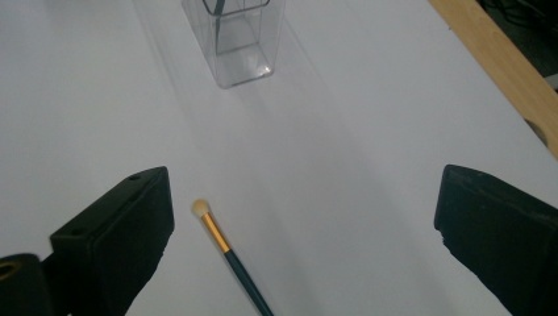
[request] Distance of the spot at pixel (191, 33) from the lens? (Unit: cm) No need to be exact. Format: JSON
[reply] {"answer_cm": 30}
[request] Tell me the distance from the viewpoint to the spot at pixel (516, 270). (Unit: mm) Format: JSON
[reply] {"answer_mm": 65}
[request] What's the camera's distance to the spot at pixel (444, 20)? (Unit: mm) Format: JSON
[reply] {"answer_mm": 377}
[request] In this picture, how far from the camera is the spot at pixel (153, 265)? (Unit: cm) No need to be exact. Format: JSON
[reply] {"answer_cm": 8}
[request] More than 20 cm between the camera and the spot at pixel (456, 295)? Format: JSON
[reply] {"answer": true}
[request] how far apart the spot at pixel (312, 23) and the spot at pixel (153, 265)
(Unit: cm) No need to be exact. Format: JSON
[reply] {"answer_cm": 32}
